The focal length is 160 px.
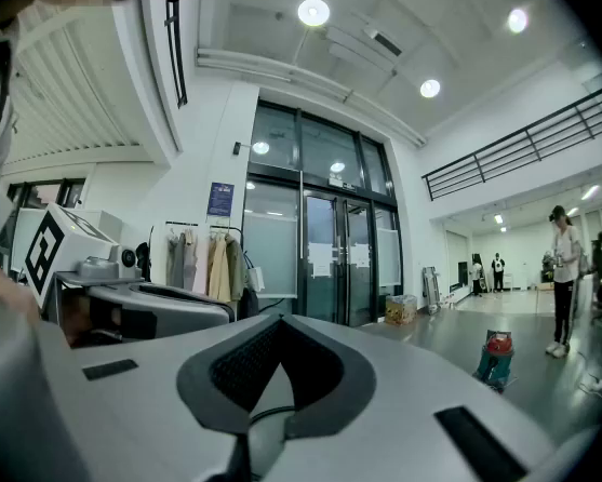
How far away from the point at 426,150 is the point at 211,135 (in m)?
5.767

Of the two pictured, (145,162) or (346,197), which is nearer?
(145,162)

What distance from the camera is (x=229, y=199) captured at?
1.983 m

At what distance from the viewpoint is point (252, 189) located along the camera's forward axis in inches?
97.70

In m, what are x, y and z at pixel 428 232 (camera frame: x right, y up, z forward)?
(3.422, 0.199, 3.877)

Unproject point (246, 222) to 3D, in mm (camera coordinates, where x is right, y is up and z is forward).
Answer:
(-814, 287, 2380)

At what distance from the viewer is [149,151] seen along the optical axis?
1321 mm

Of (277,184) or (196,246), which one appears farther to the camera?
(277,184)

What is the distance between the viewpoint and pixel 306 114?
3.176 metres

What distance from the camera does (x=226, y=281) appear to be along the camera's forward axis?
1.426m

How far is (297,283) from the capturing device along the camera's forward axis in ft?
8.359

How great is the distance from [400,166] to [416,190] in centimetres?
79.0

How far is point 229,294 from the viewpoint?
1.425m

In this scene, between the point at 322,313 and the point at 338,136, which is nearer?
the point at 322,313

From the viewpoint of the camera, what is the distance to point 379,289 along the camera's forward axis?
3312 mm

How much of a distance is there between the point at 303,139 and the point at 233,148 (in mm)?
1603

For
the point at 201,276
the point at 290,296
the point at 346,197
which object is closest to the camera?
the point at 201,276

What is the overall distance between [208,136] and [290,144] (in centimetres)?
152.7

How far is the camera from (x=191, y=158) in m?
1.829

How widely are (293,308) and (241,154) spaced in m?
2.510

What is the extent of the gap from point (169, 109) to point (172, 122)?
0.190 metres

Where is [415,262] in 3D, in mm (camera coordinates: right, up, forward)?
(2646, -488, 3430)

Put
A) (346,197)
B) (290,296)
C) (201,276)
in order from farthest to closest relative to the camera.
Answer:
(346,197)
(290,296)
(201,276)
